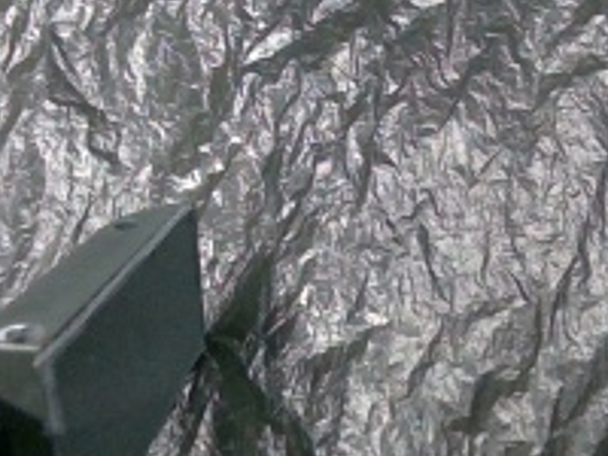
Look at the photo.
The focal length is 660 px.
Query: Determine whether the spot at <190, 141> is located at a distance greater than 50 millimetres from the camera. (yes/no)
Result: Yes.
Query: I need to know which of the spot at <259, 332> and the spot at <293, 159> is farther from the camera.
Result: The spot at <293, 159>.
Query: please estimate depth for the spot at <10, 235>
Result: 112 millimetres.
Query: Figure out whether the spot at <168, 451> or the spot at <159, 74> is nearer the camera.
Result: The spot at <168, 451>.
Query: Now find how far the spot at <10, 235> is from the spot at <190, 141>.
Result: 32 millimetres.
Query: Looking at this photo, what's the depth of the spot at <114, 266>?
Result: 73 millimetres.
